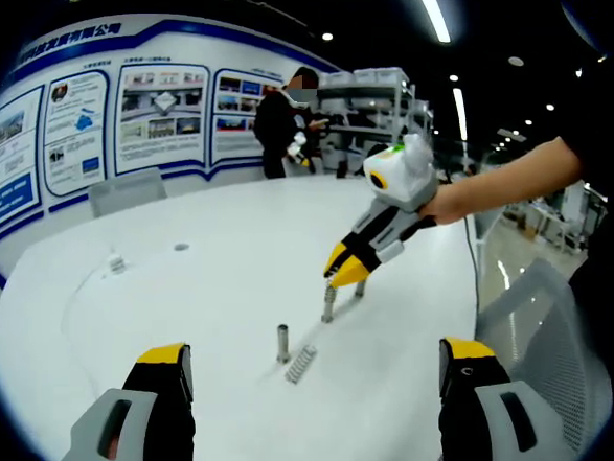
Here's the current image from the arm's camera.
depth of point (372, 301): 13.6 inches.
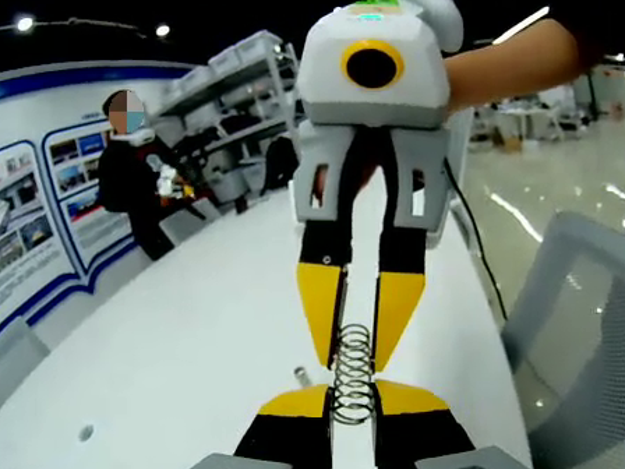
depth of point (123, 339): 23.0 inches.
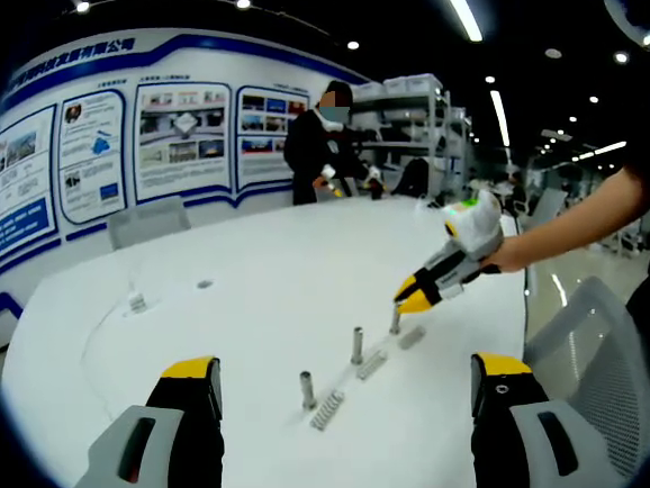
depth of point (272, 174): 99.7 inches.
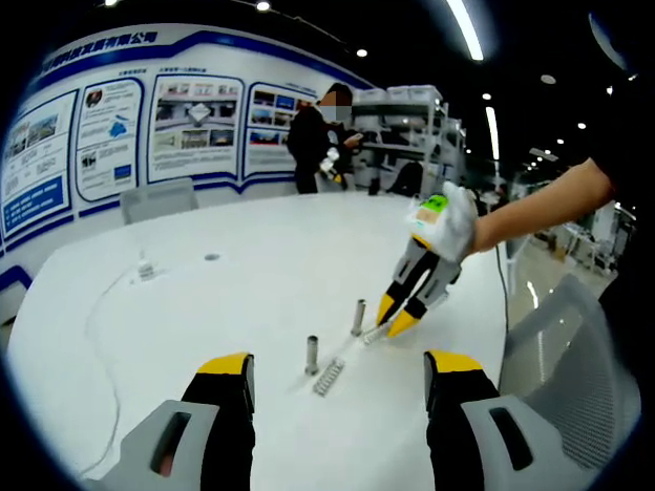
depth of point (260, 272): 17.7 inches.
